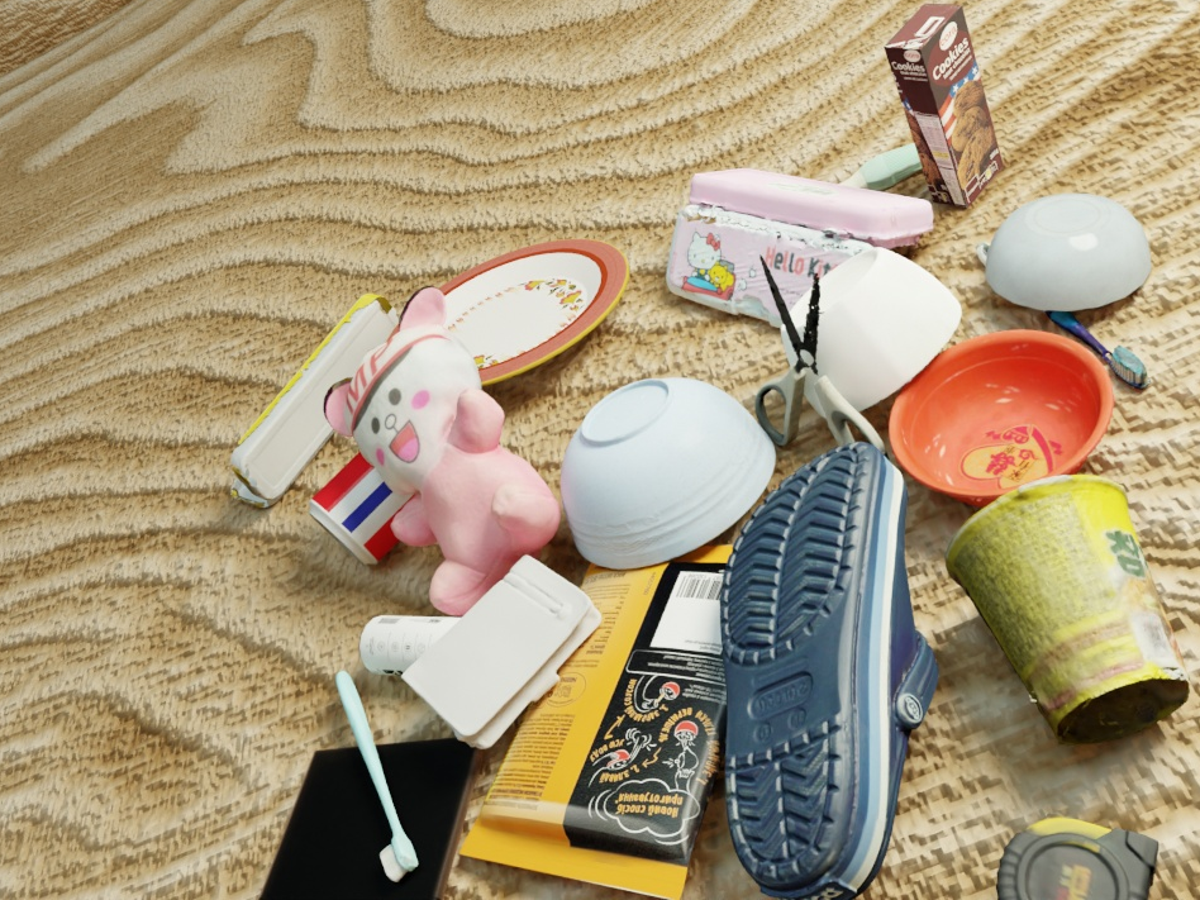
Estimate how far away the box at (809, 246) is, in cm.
90.4
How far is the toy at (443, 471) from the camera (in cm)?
81.7
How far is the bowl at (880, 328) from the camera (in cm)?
76.4
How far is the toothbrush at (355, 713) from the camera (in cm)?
74.0
